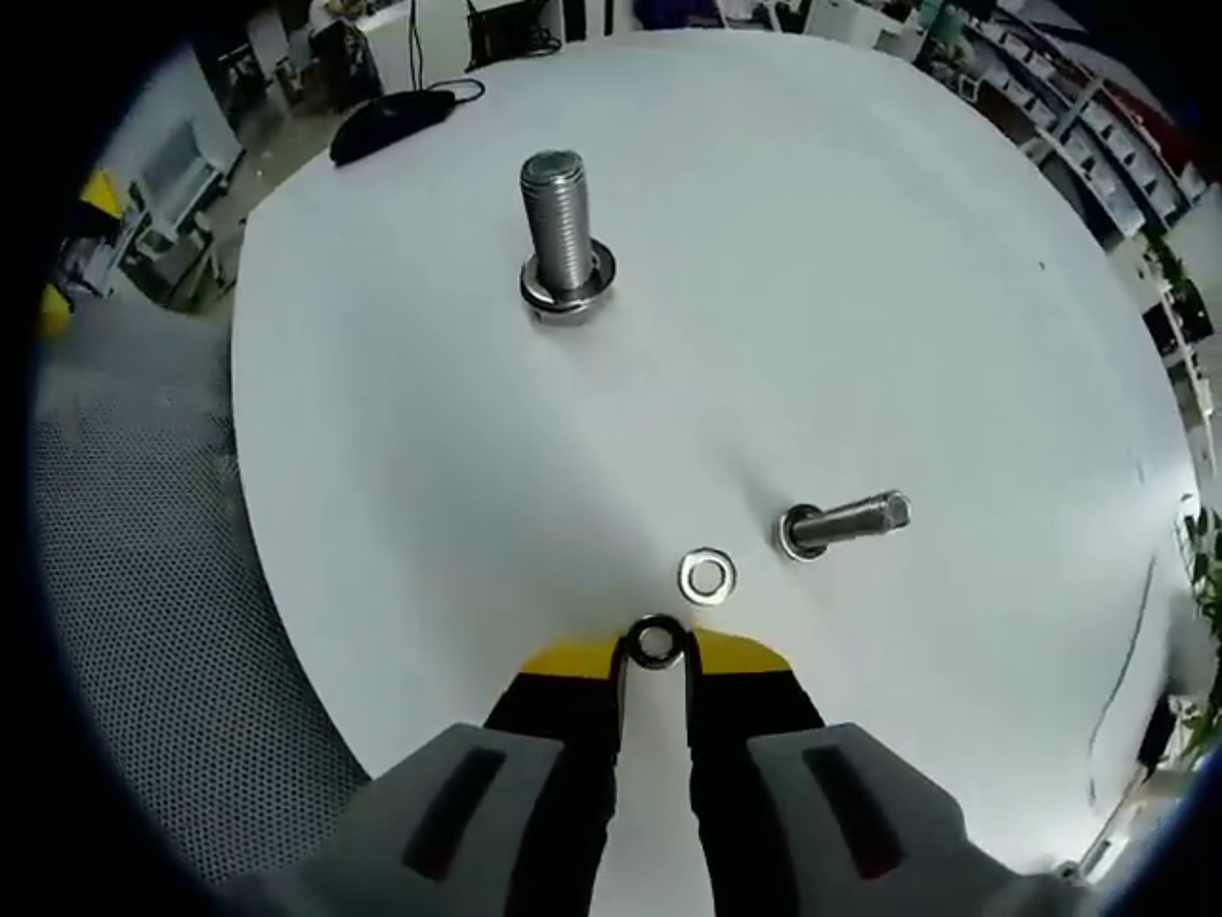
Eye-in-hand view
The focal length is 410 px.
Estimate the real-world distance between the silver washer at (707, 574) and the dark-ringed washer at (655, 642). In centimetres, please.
2.8 centimetres
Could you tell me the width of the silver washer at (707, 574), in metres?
0.019 metres
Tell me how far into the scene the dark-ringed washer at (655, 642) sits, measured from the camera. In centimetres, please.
12.0 centimetres
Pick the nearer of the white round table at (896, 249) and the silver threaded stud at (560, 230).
the silver threaded stud
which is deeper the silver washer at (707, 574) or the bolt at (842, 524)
the silver washer
